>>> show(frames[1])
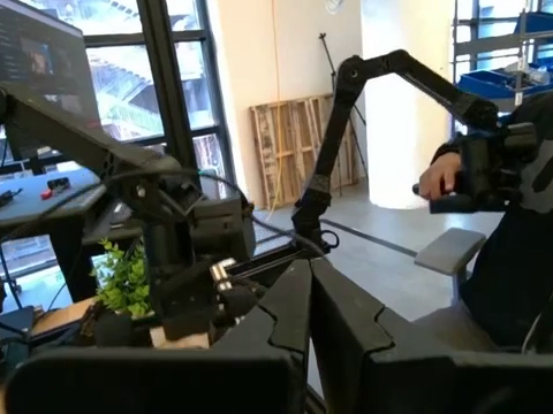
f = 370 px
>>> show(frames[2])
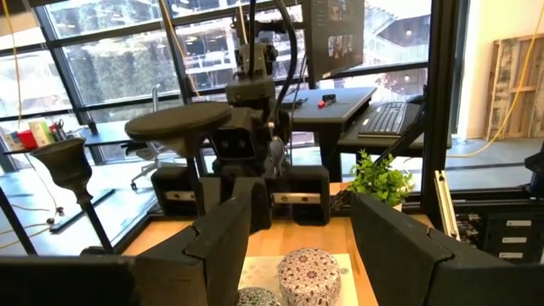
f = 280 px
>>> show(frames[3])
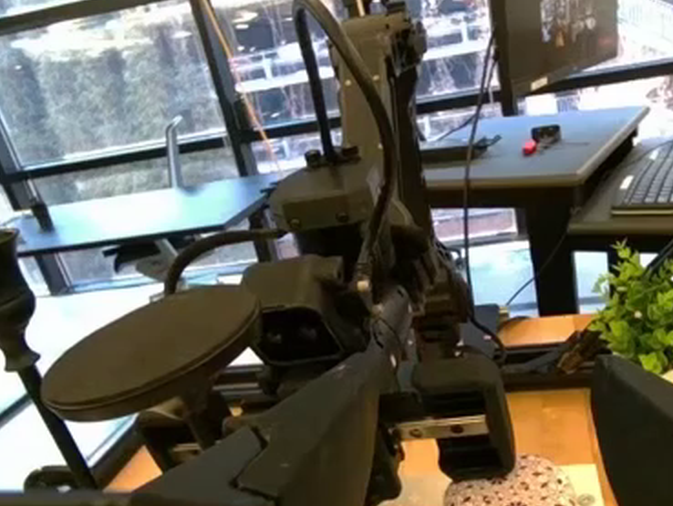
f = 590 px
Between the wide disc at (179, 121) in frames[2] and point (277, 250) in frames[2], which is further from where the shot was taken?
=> point (277, 250) in frames[2]
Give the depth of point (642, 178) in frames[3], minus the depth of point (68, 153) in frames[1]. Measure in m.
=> 0.60
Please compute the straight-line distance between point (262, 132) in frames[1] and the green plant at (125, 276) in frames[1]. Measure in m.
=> 3.19
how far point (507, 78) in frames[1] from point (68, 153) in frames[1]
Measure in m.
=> 3.69
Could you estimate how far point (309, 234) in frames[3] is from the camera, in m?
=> 0.32
